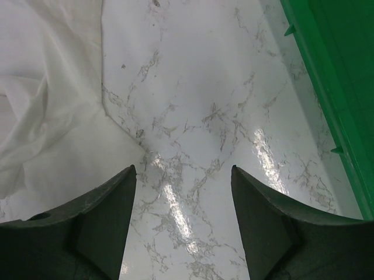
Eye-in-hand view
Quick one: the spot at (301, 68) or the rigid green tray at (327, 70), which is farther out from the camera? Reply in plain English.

The spot at (301, 68).

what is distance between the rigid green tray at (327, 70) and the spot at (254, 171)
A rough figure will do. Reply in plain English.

0.12 m or so.

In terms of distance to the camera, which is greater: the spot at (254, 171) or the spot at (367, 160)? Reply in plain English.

The farther one is the spot at (254, 171).

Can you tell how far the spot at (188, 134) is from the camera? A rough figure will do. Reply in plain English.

0.26 m or so.

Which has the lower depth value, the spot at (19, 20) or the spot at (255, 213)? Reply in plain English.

Looks like the spot at (255, 213).

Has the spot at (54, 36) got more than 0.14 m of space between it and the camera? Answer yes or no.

yes

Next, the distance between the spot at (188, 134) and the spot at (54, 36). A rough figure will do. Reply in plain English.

I get 0.21 m.

